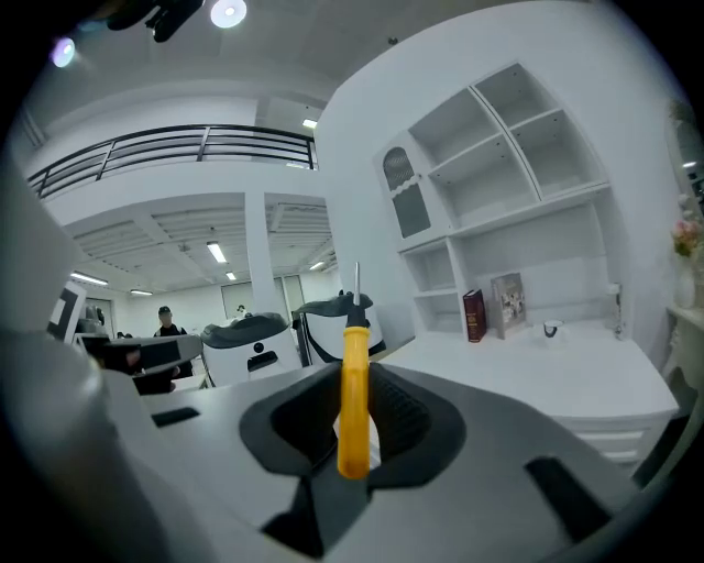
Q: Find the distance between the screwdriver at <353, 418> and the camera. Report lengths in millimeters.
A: 92
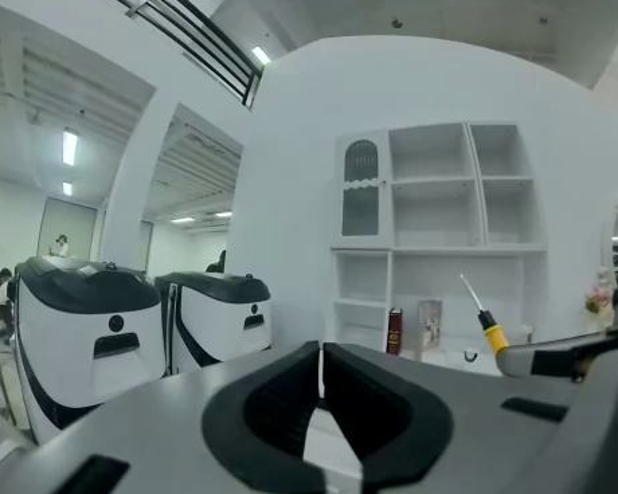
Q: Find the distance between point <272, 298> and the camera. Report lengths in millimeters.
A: 1499
